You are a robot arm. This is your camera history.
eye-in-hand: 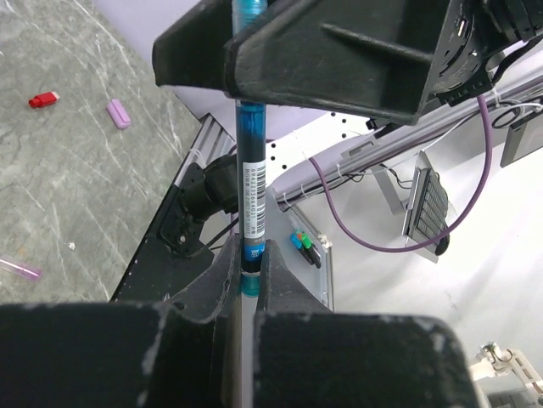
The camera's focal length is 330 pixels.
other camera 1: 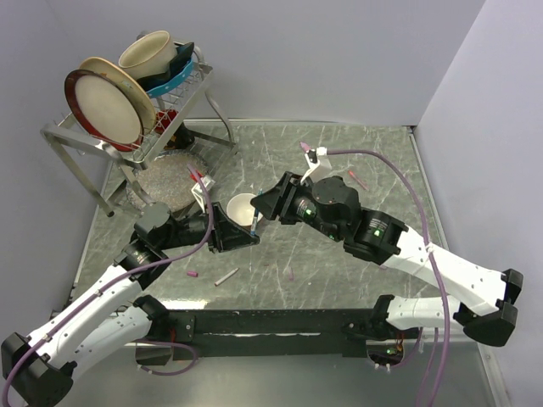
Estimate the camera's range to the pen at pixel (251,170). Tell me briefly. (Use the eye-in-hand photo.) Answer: Roughly 107 mm from the viewpoint.
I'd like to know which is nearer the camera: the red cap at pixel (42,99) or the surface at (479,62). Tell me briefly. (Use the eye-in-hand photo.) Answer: Looks like the surface at (479,62).
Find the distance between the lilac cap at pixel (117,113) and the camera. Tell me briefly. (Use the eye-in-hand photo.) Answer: Close to 522 mm.
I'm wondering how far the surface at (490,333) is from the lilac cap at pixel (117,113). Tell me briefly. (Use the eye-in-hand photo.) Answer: About 1655 mm.
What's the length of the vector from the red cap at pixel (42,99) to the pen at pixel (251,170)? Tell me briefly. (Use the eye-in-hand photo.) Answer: Straight line: 444 mm.
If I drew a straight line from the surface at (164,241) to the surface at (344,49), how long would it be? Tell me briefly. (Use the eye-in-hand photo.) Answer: Somewhere around 454 mm.
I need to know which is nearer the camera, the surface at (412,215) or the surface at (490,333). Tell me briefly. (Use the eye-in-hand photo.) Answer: The surface at (412,215).
